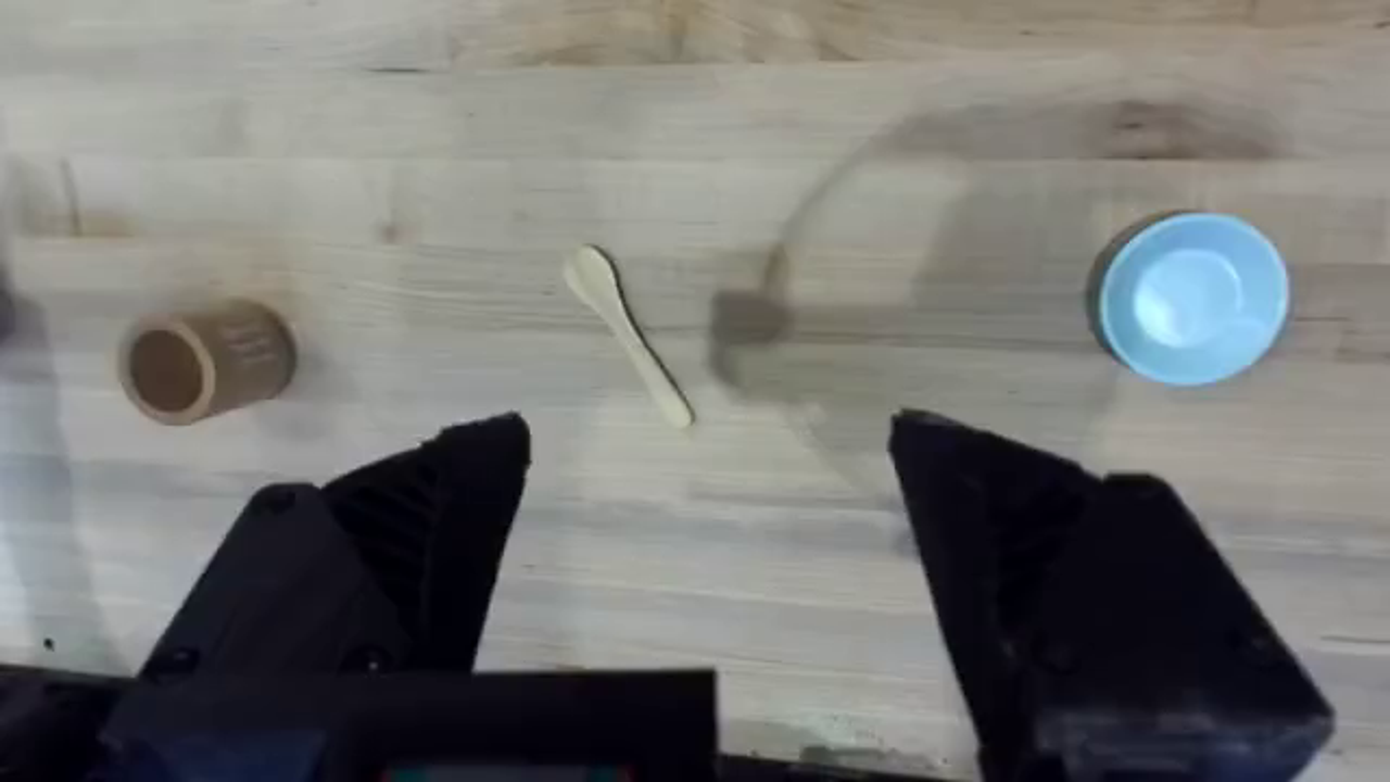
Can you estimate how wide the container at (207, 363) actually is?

0.055 m.

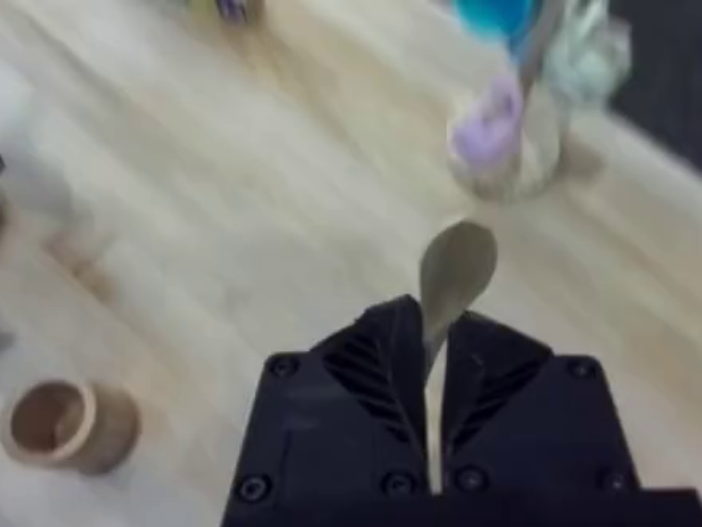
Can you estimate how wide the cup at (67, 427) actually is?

0.056 m.

